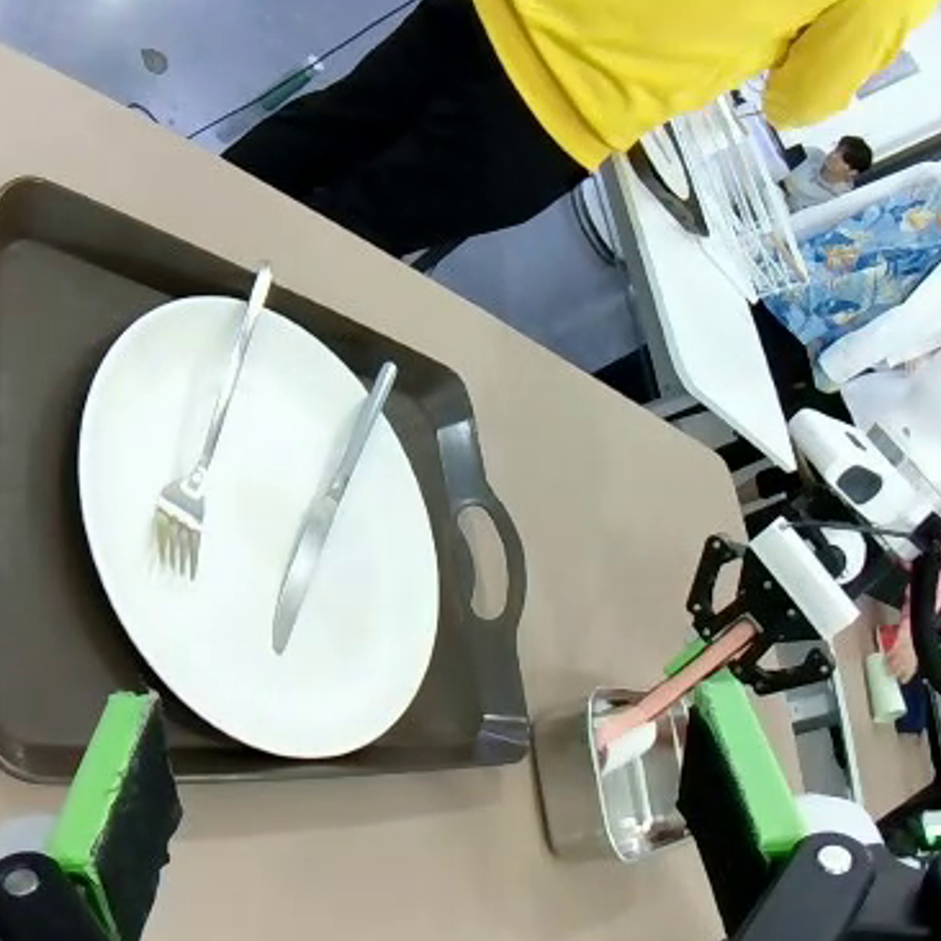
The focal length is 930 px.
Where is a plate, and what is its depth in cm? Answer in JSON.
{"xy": [322, 698], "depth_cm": 47.7}
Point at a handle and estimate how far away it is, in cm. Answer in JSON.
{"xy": [266, 273], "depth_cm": 52.1}
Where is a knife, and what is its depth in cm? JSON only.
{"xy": [317, 523], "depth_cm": 52.4}
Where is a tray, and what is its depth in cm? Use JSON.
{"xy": [70, 271], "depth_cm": 45.7}
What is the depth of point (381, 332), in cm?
61.9
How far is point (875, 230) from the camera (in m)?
2.045
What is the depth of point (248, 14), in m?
2.277
